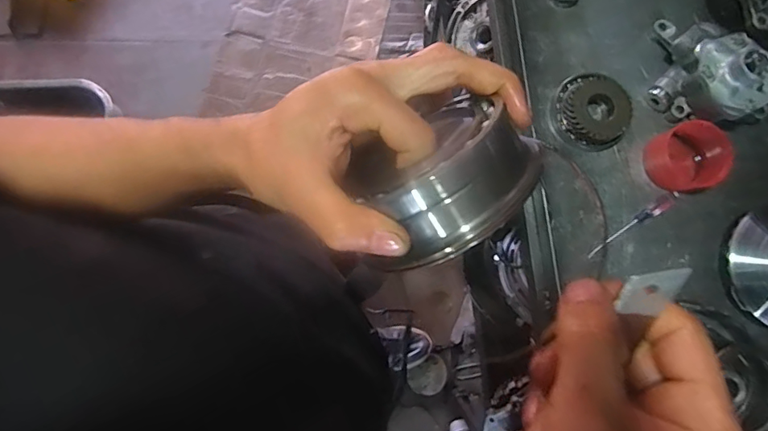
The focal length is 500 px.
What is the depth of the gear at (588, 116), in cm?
52.5
